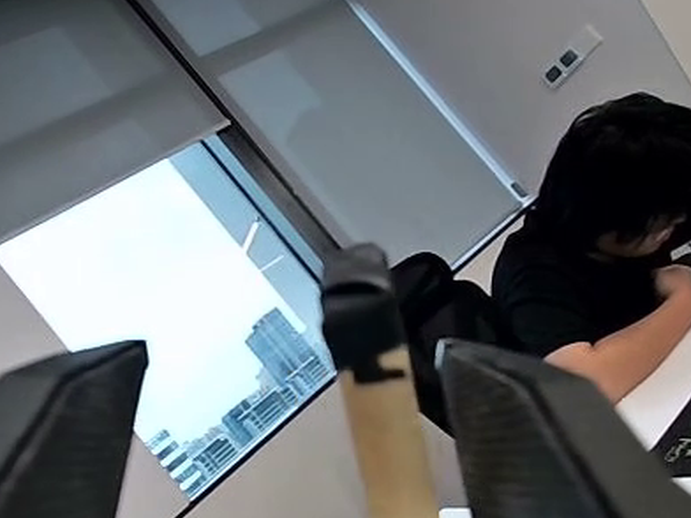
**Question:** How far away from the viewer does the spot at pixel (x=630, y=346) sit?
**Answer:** 84.3 cm

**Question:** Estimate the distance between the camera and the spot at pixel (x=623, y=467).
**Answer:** 6.3 cm

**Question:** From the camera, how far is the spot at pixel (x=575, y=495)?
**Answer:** 6.2 cm

